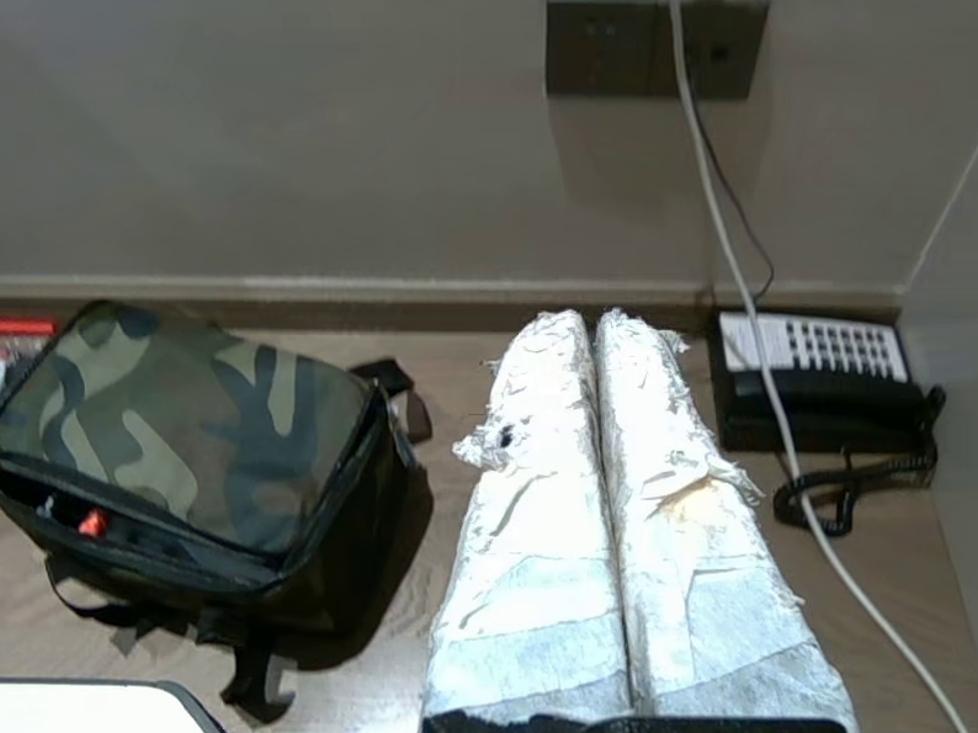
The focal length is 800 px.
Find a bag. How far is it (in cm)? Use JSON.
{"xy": [198, 456], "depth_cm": 65.8}
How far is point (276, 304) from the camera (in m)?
0.93
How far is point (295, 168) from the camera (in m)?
0.78
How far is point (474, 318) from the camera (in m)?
0.93
